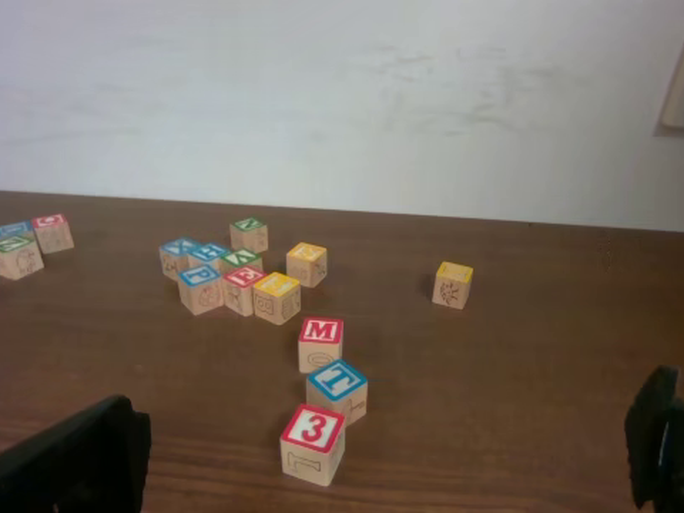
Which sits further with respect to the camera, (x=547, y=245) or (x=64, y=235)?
(x=547, y=245)

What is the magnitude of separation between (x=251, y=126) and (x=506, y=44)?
1.062 ft

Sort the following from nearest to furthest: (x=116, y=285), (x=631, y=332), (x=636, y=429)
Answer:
(x=636, y=429), (x=631, y=332), (x=116, y=285)

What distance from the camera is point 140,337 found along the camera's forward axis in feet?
1.283

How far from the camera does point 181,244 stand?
47.0 cm

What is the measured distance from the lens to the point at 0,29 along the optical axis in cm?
56.5

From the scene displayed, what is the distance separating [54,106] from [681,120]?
778 millimetres

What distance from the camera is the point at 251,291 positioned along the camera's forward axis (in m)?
0.410

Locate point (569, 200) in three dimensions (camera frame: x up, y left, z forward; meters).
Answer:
(0.076, -0.306, 0.605)

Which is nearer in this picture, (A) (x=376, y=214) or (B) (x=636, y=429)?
(B) (x=636, y=429)

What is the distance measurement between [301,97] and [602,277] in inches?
16.11

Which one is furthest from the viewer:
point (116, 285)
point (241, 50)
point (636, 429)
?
point (241, 50)

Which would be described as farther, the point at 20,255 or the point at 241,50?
the point at 241,50

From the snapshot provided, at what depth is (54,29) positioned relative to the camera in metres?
0.560

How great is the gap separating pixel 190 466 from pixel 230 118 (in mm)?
435

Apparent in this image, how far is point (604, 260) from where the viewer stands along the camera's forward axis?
0.530 meters

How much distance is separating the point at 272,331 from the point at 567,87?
447 mm

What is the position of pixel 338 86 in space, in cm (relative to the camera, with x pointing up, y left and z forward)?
(20.8, 0.4, 56.4)

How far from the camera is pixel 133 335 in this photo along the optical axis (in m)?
0.393

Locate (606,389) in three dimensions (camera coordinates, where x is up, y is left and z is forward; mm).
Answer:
(-103, -204, 345)

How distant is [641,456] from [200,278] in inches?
14.94

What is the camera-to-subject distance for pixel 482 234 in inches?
22.84

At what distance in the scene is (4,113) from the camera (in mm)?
614
